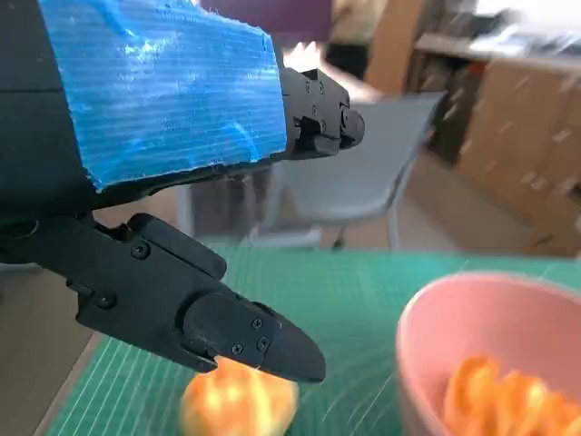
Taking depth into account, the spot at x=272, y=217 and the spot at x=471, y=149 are 1867mm apart.
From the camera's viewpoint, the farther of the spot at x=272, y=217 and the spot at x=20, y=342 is the spot at x=20, y=342.
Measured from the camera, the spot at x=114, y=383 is 274mm away.
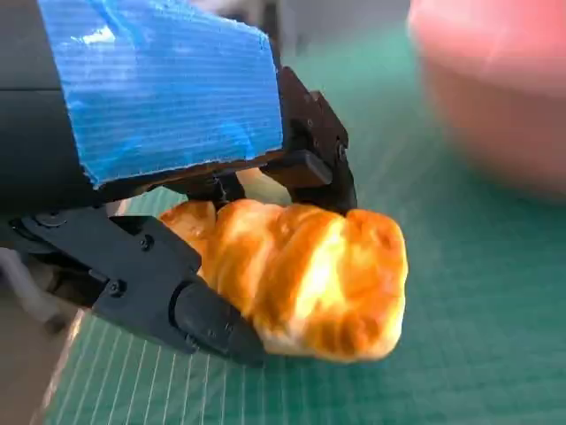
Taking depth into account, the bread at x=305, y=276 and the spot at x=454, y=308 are 92mm apart.
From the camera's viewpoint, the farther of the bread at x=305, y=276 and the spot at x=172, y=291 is the bread at x=305, y=276.
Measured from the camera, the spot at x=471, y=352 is 151mm away.
